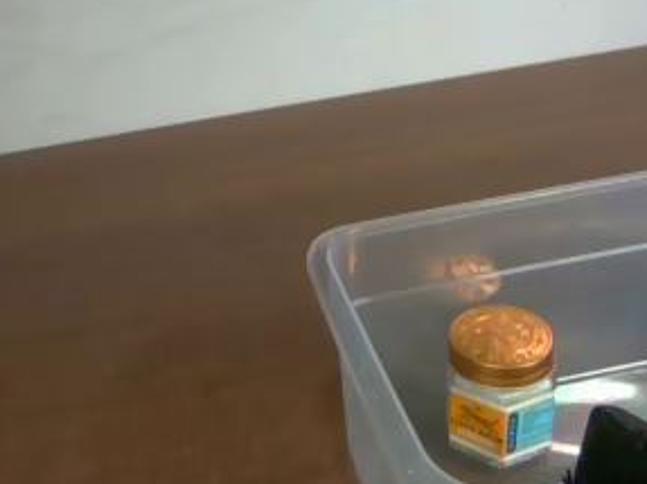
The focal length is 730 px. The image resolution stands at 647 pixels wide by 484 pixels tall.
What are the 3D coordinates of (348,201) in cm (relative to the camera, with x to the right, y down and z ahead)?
(1.5, -2.8, 49.8)

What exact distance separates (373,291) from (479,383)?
0.053m

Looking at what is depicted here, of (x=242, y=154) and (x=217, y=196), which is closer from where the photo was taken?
(x=217, y=196)

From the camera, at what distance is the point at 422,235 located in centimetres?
28.9

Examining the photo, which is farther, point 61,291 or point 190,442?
point 61,291

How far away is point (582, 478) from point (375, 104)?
0.555m

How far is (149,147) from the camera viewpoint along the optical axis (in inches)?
23.00

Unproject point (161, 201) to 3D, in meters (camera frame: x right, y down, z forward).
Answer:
(-0.116, -0.029, 0.508)

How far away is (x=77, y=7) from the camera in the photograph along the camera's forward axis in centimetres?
54.6

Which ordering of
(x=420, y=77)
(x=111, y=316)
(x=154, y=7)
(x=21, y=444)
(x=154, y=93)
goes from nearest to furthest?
1. (x=21, y=444)
2. (x=111, y=316)
3. (x=154, y=7)
4. (x=154, y=93)
5. (x=420, y=77)

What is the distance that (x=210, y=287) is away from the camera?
425mm

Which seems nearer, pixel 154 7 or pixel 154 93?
pixel 154 7

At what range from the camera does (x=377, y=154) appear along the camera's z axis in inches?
21.94

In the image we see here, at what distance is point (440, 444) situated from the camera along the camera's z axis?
0.324 metres

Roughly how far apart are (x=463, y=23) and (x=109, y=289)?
0.401 metres

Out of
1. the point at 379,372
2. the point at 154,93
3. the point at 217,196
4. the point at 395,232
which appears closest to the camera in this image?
the point at 379,372

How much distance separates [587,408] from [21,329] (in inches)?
11.34

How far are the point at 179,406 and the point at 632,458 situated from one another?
28.2 cm

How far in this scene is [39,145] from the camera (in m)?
0.594

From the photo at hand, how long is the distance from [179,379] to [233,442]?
0.050 metres

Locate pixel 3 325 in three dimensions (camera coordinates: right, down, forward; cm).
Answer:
(-18.1, 4.8, 39.9)

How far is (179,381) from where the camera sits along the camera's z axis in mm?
361

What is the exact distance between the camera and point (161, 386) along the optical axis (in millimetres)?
358
